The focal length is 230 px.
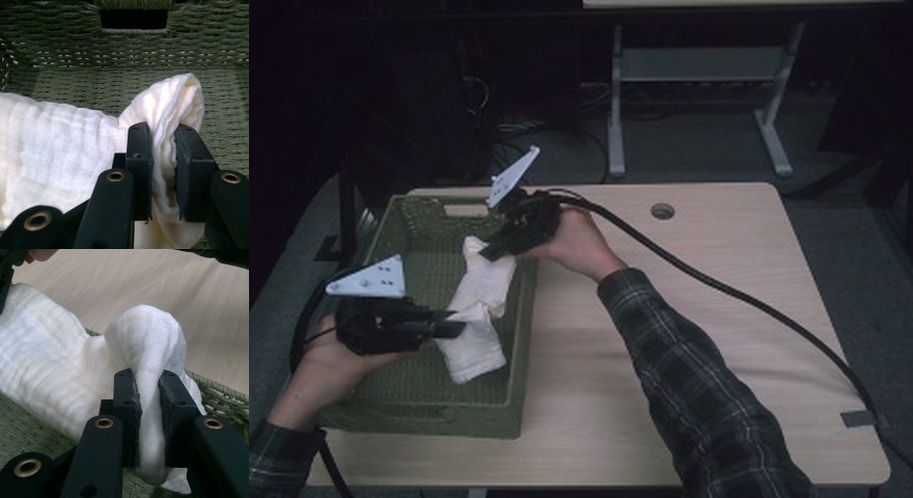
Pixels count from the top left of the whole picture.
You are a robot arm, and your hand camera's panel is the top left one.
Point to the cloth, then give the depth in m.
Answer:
(11,156), 0.097 m

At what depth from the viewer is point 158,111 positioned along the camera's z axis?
0.09 m

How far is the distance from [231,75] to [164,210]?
1.002 ft

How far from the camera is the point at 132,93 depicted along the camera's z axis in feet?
1.05

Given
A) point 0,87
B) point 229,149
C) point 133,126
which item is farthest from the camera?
point 0,87

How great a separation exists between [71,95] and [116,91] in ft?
0.21

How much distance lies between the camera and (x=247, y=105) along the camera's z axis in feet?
0.99

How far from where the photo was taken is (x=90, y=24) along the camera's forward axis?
277 mm

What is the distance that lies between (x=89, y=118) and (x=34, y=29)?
0.781 ft

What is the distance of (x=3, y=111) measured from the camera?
0.10 m

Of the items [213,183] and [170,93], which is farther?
[170,93]

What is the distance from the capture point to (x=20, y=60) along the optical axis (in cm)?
33.9

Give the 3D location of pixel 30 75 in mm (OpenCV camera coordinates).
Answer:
(-141, -74, 348)

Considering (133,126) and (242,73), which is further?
(242,73)

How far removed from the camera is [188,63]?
332 millimetres

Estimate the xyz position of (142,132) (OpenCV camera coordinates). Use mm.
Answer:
(7, 3, 88)

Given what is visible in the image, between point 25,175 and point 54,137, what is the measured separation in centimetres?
1.9

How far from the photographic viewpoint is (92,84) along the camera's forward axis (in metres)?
0.33
